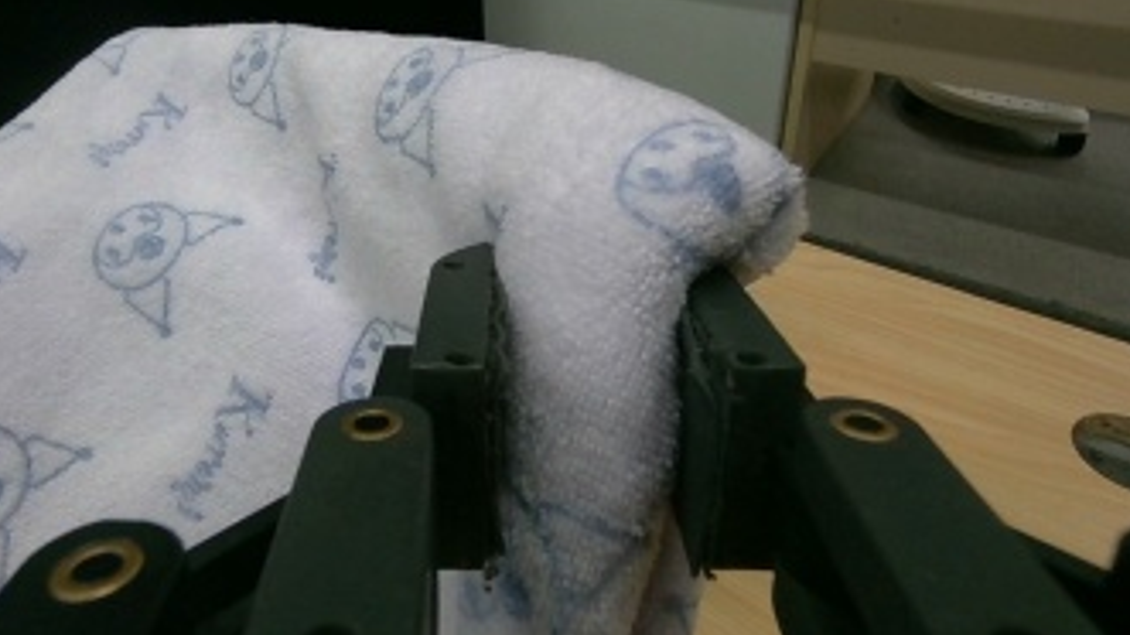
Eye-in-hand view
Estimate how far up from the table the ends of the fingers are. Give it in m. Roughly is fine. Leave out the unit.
0.23
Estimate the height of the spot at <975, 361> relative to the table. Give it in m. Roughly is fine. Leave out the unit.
0.00
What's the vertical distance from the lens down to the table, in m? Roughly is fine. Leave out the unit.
0.30
